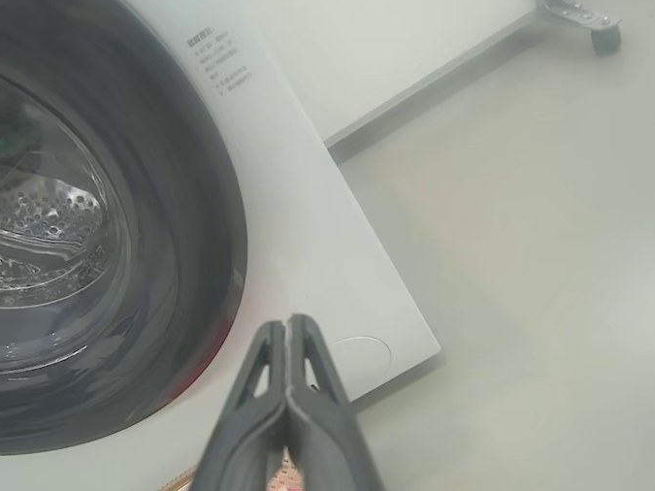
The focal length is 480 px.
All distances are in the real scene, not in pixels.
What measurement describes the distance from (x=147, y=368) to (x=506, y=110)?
77.5cm

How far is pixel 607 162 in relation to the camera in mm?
714

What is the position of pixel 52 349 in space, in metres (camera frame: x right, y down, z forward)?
(-0.274, 0.104, 0.448)

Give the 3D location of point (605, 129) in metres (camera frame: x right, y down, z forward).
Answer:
(0.411, -0.170, 0.764)

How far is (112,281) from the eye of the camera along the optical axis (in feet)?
1.44

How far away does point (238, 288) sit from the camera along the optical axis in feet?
1.33

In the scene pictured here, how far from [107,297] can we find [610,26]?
0.94 m

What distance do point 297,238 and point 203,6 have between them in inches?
7.85

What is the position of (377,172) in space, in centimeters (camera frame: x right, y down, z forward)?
(9.9, -14.5, 99.2)

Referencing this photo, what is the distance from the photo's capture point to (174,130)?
0.32 meters

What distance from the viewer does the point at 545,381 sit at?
0.53 meters

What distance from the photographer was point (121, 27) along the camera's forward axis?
280 mm

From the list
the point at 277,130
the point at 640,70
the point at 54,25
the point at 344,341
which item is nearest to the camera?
the point at 54,25

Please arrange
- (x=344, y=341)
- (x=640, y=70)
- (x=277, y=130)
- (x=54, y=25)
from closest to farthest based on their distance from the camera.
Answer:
(x=54, y=25)
(x=277, y=130)
(x=344, y=341)
(x=640, y=70)

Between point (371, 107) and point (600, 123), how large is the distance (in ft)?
1.40

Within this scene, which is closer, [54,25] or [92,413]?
[54,25]

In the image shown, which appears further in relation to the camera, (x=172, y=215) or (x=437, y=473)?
(x=437, y=473)

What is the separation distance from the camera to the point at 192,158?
33.5 cm

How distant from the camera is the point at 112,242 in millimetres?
425

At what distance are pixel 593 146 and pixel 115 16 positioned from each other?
0.69 m

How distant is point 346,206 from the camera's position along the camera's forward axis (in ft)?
1.45

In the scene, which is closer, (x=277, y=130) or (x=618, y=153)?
(x=277, y=130)

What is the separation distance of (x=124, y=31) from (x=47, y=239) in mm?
230
